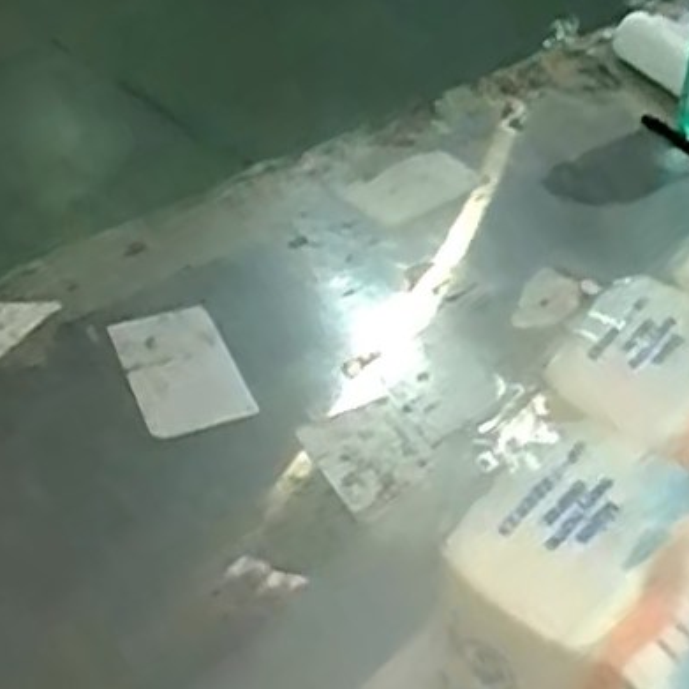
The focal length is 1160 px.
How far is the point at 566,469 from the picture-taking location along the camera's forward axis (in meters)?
0.399

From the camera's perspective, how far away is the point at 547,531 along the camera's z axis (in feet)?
1.256

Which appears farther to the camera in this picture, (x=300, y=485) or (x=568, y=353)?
(x=300, y=485)

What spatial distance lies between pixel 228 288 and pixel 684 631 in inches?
24.00

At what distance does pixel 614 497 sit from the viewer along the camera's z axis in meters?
0.393

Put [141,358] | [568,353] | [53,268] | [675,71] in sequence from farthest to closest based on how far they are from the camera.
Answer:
1. [675,71]
2. [53,268]
3. [141,358]
4. [568,353]

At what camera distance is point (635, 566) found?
1.227 feet

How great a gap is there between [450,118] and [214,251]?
11.83 inches

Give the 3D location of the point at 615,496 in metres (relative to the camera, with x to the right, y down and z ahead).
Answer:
(0.093, 0.052, 0.393)

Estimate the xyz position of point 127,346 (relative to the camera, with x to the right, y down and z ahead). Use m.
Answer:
(-0.155, 0.001, 0.841)

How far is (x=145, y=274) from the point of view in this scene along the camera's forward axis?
3.023ft

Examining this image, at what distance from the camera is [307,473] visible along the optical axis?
0.745 metres

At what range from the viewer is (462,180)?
102.4 cm

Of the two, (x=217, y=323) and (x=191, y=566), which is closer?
(x=191, y=566)

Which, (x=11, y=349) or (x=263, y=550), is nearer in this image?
(x=263, y=550)

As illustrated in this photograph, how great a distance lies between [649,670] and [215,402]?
49.3 cm

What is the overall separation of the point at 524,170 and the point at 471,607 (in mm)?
709

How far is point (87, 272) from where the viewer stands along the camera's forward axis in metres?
0.921

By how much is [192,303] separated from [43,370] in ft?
0.411

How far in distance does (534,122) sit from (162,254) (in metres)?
0.408

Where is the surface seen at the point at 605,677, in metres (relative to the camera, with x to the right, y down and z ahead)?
(0.079, 0.100, 0.349)

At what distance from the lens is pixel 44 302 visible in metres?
0.882

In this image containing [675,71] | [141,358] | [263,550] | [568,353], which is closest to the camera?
[568,353]
